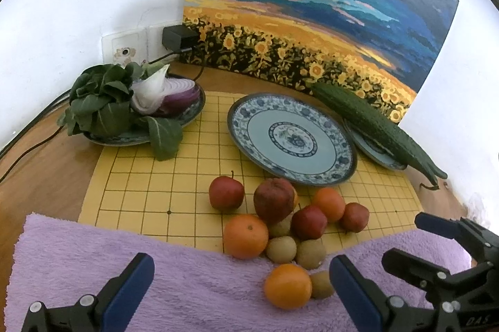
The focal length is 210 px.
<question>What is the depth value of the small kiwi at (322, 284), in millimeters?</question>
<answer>143 millimeters</answer>
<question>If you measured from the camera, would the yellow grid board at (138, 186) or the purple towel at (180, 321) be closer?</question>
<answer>the purple towel</answer>
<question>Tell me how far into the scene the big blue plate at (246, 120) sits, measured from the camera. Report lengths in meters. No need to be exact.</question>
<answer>0.26 meters</answer>
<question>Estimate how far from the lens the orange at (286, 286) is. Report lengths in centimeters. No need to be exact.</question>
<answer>13 centimeters</answer>
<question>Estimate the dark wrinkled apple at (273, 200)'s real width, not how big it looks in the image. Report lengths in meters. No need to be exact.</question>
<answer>0.03 meters</answer>
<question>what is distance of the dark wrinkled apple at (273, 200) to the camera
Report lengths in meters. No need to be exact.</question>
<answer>0.15 meters</answer>
